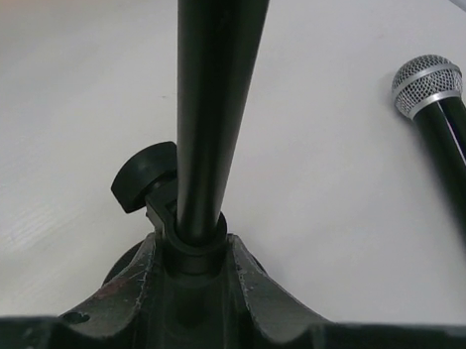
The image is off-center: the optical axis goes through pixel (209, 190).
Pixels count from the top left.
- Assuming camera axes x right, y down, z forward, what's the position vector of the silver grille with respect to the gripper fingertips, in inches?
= [6.7, -4.1, 5.5]
